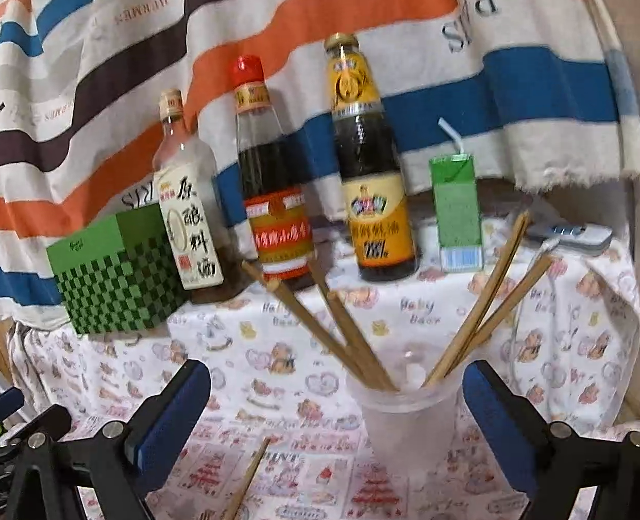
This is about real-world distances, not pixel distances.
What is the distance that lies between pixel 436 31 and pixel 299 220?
260mm

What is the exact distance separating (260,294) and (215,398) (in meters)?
0.151

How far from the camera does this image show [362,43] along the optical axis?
0.878 ft

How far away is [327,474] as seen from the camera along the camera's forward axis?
0.246m

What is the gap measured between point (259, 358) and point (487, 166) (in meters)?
0.319

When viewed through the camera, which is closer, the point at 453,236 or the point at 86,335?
the point at 453,236

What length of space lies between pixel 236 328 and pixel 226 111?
0.775 ft

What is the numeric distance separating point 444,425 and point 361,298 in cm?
13.5

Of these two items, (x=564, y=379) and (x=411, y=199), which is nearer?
(x=564, y=379)

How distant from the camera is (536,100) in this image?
0.179 meters

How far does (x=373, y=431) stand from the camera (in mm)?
233

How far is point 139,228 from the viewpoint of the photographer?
0.314 meters

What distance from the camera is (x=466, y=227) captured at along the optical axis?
0.263m

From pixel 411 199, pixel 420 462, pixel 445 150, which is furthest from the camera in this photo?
pixel 411 199

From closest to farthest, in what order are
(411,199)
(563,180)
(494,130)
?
(563,180)
(494,130)
(411,199)

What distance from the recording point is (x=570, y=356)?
0.240 meters

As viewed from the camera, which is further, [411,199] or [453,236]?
[411,199]

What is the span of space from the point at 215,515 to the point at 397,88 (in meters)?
0.450

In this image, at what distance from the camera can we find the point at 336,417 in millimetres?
326

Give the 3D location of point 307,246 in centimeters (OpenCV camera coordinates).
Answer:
(-1.2, -1.4, 32.6)

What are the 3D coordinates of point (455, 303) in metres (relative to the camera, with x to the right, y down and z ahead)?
(0.123, 0.039, 0.267)

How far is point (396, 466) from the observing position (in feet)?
0.763

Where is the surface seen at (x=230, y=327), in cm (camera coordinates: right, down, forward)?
(-9.4, 7.0, 31.7)
